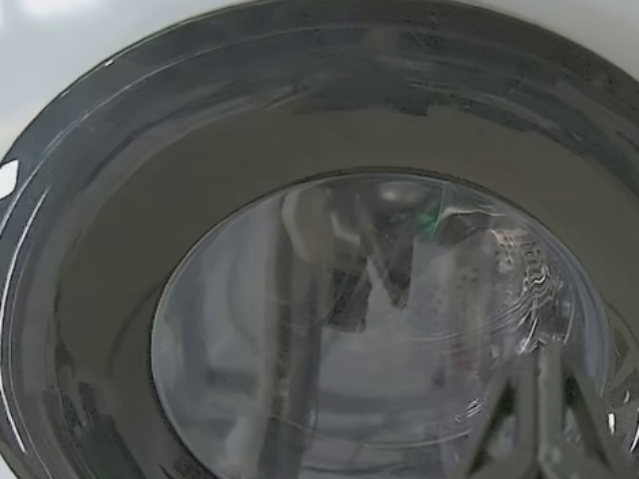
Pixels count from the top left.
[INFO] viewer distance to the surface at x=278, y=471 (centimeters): 52.6
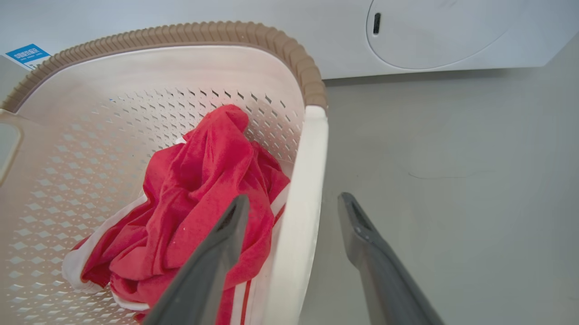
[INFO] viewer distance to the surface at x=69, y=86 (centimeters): 19.2
